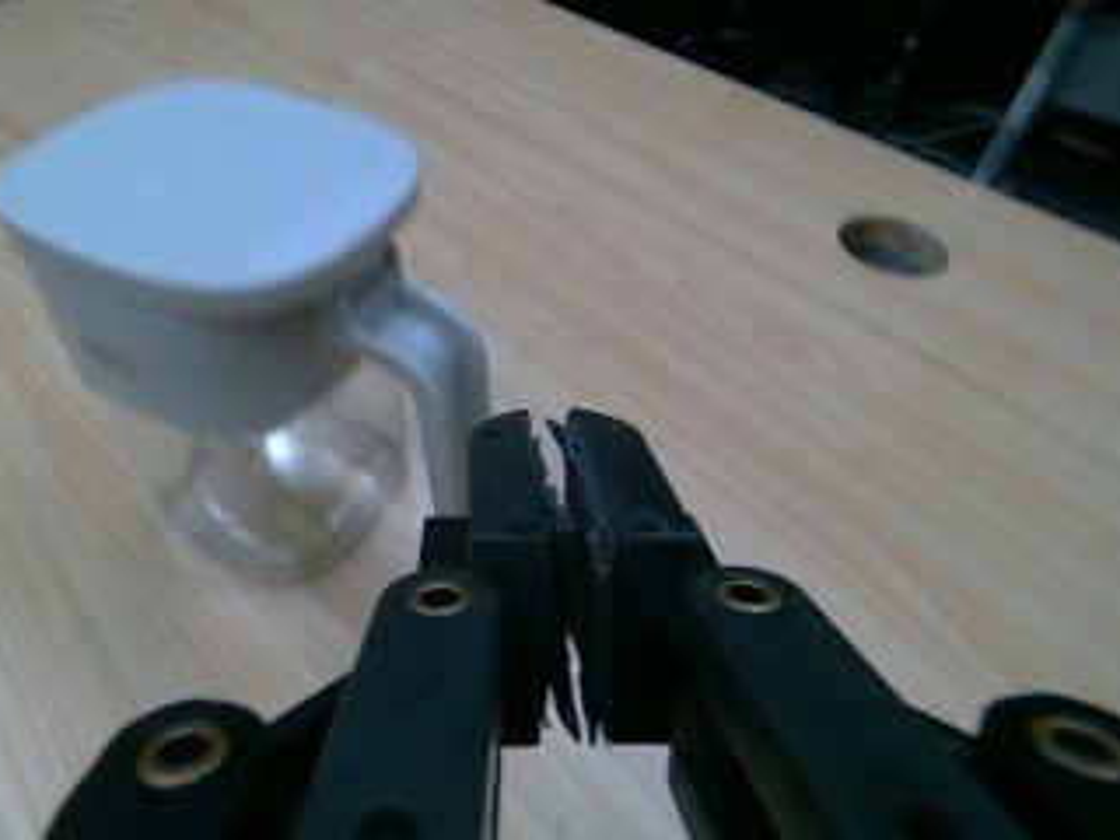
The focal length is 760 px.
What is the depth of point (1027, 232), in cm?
36.8
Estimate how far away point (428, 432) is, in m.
0.186
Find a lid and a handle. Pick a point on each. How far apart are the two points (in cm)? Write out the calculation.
Lid: at (222, 183), depth ≈ 16.8 cm
Handle: at (390, 323), depth ≈ 17.4 cm
Gap in the image plane ≈ 4.8 cm
Depth gap = 17.4 - 16.8 = 0.6 cm
Distance = √(gap in the image plane² + depth gap²) = √(4.8² + 0.6²) = 4.8 cm
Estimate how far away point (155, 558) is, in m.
0.233
